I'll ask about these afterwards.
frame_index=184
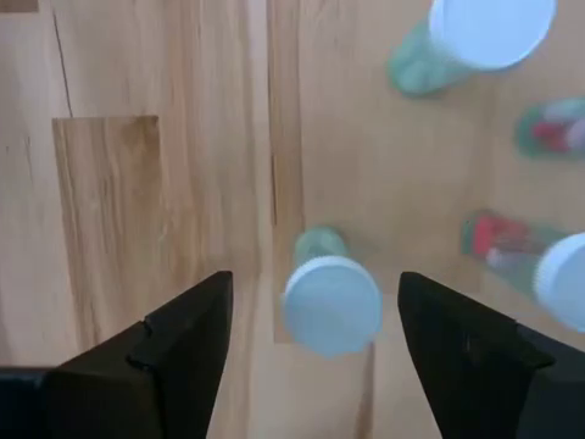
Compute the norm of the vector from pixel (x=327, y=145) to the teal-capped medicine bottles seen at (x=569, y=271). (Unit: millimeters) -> 93
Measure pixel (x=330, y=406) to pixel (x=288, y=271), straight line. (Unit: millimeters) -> 69
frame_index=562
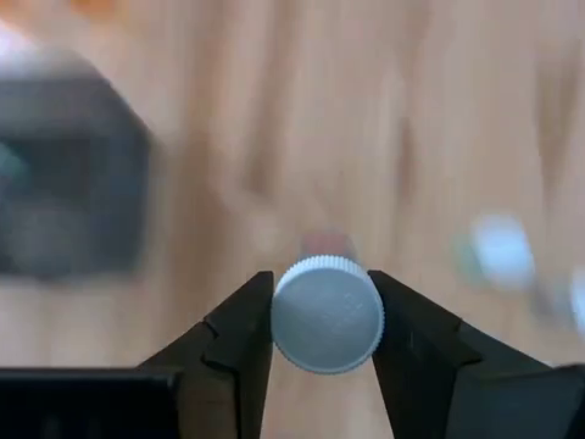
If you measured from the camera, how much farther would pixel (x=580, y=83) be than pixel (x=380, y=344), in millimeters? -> 209
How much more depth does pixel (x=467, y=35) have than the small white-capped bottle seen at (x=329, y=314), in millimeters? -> 226
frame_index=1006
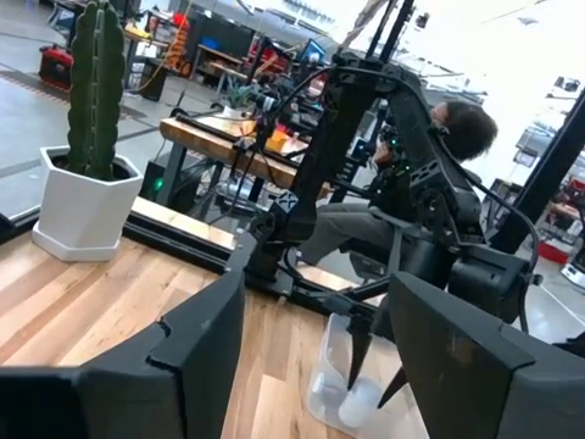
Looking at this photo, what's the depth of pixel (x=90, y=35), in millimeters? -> 506
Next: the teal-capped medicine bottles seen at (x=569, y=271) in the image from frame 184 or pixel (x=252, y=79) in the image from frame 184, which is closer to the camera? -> teal-capped medicine bottles seen at (x=569, y=271) in the image from frame 184
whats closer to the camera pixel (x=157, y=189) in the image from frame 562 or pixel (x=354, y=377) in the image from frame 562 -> pixel (x=354, y=377) in the image from frame 562
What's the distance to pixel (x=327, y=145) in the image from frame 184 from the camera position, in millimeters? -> 161
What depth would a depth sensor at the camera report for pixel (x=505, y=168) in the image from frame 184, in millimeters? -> 163
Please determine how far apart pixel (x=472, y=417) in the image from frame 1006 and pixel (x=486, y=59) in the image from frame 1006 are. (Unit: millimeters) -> 5178
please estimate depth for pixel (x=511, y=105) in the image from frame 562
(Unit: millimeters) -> 302
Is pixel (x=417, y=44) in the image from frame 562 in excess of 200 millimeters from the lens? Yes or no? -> yes
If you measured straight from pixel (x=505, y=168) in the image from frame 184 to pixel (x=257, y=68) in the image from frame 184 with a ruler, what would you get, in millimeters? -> 109
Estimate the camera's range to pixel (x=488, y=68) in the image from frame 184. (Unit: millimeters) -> 98
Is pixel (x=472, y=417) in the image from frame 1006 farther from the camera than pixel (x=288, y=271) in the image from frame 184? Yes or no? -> no
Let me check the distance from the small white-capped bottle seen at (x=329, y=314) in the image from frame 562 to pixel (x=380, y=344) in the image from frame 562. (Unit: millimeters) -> 14
